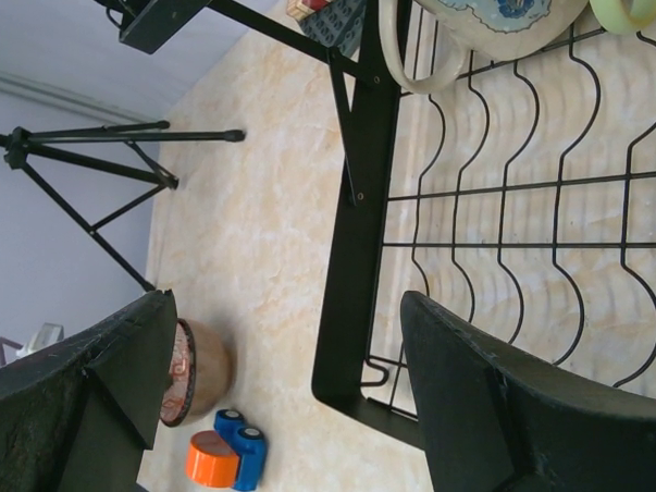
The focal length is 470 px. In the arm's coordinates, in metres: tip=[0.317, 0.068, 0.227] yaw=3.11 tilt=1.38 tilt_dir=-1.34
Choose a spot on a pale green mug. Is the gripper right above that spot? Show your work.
Pale green mug: pixel (621, 24)
Spot straight below the gripper: (589, 351)
Gap right in the picture ≈ 0.075 m
Gap up in the picture ≈ 0.141 m
Picture right, in the arm's axes = (cos(yaw), sin(yaw)) = (cos(3.11), sin(3.11)) = (-1.000, 0.032)
Picture up, in the arm's axes = (-sin(yaw), cos(yaw)) = (-0.032, -1.000)
Move = gap right * picture right + gap up * picture up = 0.075 * (-1.000, 0.032) + 0.141 * (-0.032, -1.000) = (-0.080, -0.139) m
New position = tip + move = (0.317, 0.068) + (-0.080, -0.139) = (0.237, -0.071) m
Length of the move = sqrt((-0.080)^2 + (-0.139)^2) = 0.160 m
Lined up (within 0.02 m)? 0.160 >= 0.02, so no
